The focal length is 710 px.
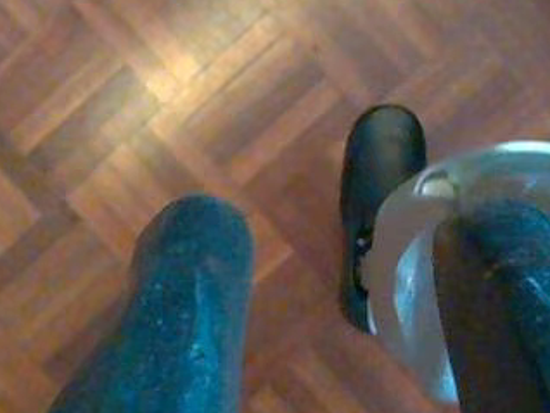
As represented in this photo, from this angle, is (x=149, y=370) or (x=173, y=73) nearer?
(x=149, y=370)

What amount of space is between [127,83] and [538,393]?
606 mm

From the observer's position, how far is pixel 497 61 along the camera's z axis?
0.616 meters

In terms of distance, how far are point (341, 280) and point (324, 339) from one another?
0.059m

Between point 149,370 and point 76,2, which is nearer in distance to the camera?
point 149,370

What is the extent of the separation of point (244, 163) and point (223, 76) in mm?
80

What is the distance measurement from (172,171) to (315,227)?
0.141 metres

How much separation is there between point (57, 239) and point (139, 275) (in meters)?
0.602

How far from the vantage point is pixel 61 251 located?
65.1cm

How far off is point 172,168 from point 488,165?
1.376ft

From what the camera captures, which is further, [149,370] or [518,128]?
[518,128]

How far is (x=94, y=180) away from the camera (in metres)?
0.643

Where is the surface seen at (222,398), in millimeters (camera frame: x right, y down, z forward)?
(-5, 17, 63)

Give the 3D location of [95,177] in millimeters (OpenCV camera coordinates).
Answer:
(-165, -27, 643)

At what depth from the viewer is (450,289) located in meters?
0.097

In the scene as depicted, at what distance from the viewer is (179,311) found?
0.227 ft

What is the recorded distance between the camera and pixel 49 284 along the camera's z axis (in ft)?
2.150

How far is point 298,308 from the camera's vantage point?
64.5 centimetres

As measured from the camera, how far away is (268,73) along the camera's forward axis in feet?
2.053

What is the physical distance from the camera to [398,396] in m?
0.651

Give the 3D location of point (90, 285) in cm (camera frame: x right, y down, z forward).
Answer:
(-17.2, 7.4, 65.3)
